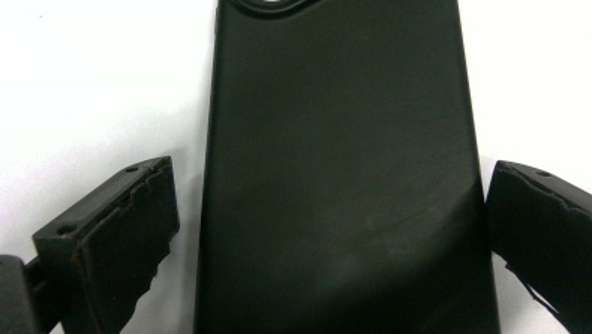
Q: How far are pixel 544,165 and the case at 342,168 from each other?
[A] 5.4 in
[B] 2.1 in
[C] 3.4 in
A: C
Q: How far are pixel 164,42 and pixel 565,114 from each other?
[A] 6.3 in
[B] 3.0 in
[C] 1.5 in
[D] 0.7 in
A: A
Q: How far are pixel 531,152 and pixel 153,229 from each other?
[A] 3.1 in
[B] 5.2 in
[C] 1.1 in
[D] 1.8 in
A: B
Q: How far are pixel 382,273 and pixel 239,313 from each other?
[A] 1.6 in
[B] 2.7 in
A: A
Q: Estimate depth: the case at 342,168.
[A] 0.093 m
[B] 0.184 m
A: A
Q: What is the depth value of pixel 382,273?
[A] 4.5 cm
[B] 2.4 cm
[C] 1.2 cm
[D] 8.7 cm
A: D
